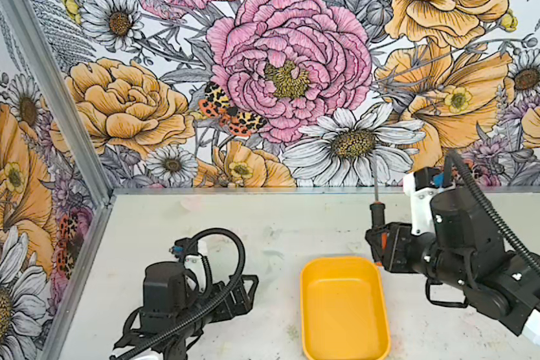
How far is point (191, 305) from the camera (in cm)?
76.1
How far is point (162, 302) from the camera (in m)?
0.69
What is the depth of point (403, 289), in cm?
105.9
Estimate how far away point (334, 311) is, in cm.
101.2
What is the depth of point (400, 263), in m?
0.67
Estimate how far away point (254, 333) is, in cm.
98.4
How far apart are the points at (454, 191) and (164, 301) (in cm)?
41.5
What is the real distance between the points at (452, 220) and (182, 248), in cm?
43.8
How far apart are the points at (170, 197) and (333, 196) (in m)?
0.41
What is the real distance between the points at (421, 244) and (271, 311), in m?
0.45
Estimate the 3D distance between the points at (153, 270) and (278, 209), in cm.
53.6
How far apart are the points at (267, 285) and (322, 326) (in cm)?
15.8
